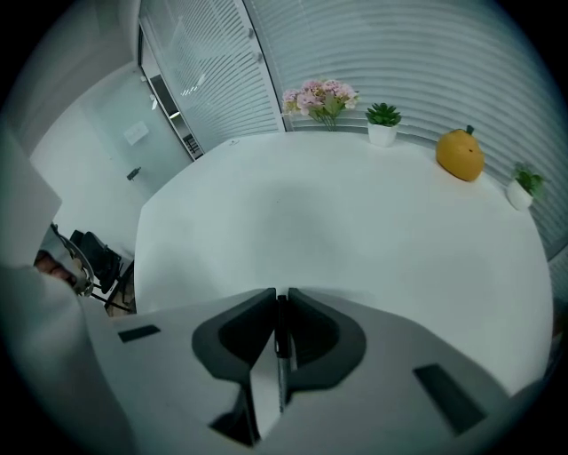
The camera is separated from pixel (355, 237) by 130 mm.
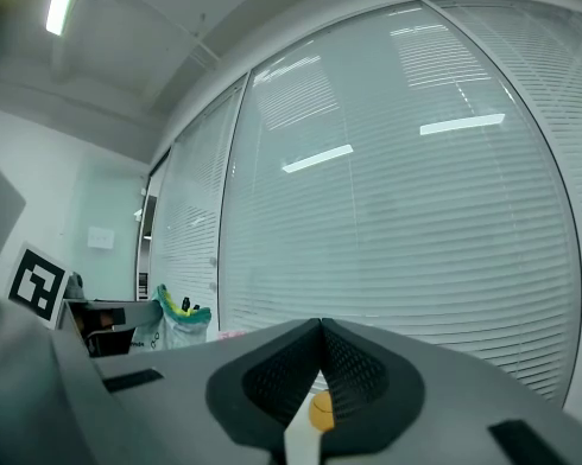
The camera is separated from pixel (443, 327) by 256 mm.
